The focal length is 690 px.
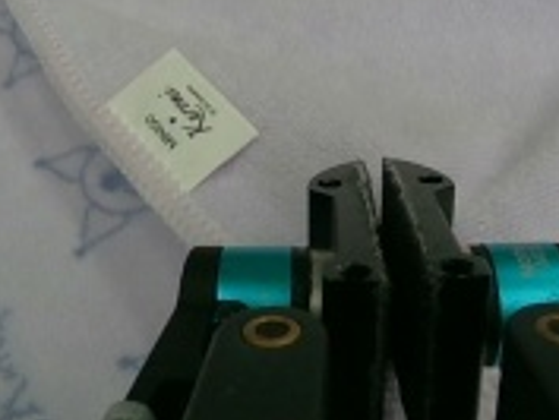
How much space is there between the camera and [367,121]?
15.7 cm

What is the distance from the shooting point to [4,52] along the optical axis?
17.7cm

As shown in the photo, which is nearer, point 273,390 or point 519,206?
point 273,390

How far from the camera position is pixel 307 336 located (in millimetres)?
70

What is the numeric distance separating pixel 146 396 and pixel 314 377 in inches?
0.77

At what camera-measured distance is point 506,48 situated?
0.164 m

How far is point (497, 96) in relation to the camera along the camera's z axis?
15.9cm

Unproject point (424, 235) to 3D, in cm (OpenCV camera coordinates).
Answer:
(1.9, 0.3, 8.7)

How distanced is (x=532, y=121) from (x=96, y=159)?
0.099 metres

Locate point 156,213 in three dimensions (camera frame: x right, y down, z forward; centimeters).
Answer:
(-2.6, 0.1, 14.5)

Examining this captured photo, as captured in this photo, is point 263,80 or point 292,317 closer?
point 292,317

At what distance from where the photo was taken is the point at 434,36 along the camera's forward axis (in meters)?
0.167

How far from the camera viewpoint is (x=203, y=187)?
145mm

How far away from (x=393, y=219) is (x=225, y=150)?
5.8 centimetres

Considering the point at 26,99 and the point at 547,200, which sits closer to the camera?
the point at 547,200

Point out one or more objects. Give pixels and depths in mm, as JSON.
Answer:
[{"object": "label", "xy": [178, 118], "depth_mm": 159}]

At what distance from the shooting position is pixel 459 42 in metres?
0.165

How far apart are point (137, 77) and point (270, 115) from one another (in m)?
0.034
